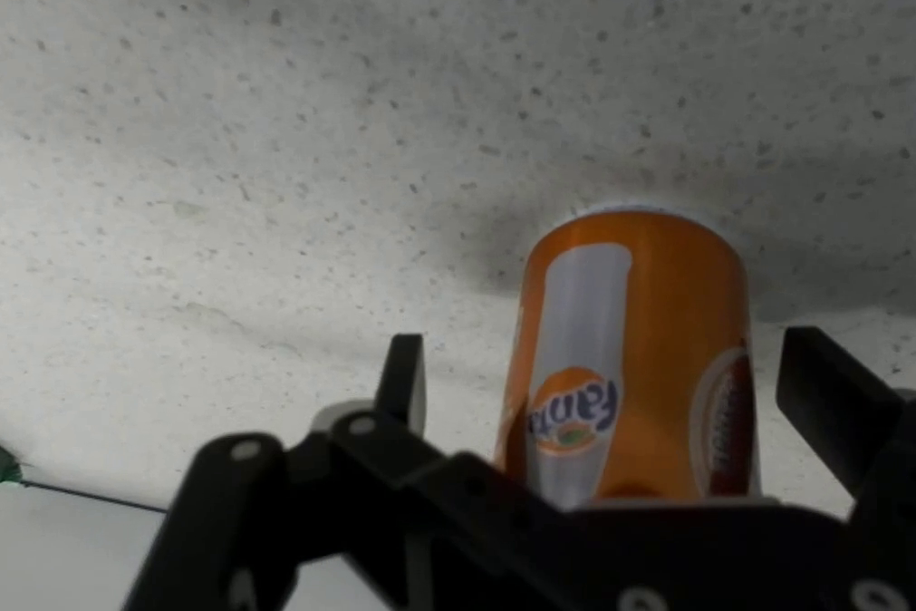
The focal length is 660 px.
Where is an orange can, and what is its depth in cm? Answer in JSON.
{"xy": [630, 408], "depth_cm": 12.5}
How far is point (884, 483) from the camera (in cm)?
9.2
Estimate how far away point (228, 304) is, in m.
0.22
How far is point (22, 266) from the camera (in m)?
0.23
